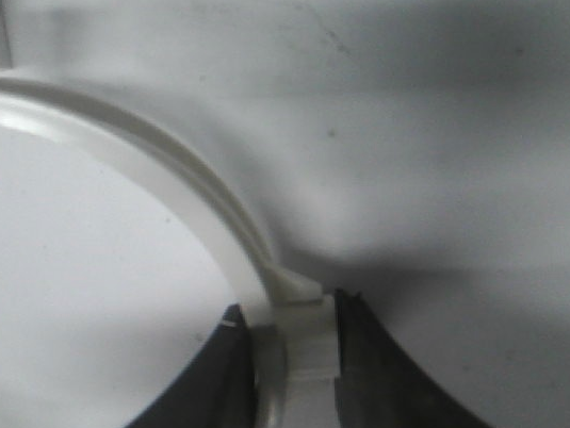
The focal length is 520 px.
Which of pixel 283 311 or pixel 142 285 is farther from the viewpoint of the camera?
pixel 142 285

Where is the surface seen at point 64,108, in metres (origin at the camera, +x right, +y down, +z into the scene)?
(-0.044, -0.021, 0.105)

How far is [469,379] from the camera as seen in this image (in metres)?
0.127

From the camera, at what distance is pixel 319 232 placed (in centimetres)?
12.6

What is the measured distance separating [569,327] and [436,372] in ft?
0.104

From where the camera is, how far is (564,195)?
0.115 meters

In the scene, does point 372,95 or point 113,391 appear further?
point 113,391

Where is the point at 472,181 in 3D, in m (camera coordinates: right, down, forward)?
(0.042, -0.007, 0.118)

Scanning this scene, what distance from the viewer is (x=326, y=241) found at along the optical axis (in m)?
0.126

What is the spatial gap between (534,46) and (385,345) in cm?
7.0

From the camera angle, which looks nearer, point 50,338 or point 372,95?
point 372,95

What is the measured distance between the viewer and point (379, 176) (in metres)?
0.121

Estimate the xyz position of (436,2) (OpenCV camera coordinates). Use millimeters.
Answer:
(32, -45, 111)

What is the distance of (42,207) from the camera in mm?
136

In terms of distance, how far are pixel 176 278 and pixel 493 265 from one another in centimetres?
7.7

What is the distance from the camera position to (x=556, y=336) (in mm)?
121

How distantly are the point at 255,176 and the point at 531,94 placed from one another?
0.063 meters

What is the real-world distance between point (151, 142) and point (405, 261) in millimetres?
64

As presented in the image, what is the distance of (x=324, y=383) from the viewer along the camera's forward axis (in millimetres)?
133

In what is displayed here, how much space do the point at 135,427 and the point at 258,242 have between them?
58 mm

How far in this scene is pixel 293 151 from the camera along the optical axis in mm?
123
